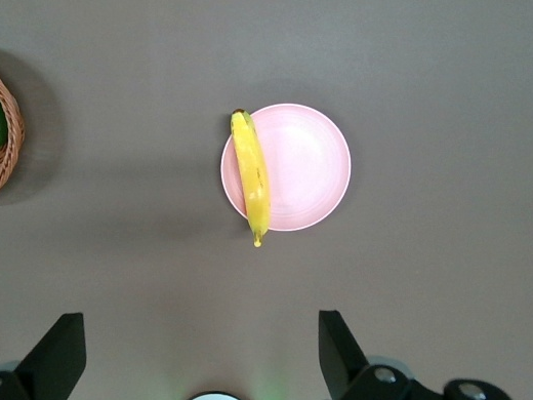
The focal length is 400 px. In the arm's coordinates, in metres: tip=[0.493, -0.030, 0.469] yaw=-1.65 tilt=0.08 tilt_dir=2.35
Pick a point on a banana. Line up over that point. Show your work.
Banana: at (251, 162)
Spot straight below the gripper: (233, 160)
Offset right in the image ≈ 0.027 m
Offset up in the image ≈ 0.003 m
Image right, in the arm's axes = (cos(yaw), sin(yaw)) = (cos(-1.65), sin(-1.65)) = (-0.079, -0.997)
Image up, in the arm's axes = (-sin(yaw), cos(yaw)) = (0.997, -0.079)
Move = offset right * image right + offset up * image up = 0.027 * (-0.079, -0.997) + 0.003 * (0.997, -0.079) = (0.001, -0.027) m
New position = tip + move = (0.493, -0.030) + (0.001, -0.027) = (0.494, -0.057) m
Length of the move = sqrt(0.001^2 + (-0.027)^2) = 0.027 m
Lined up before the move (within 0.02 m)? 0.027 >= 0.02, so no
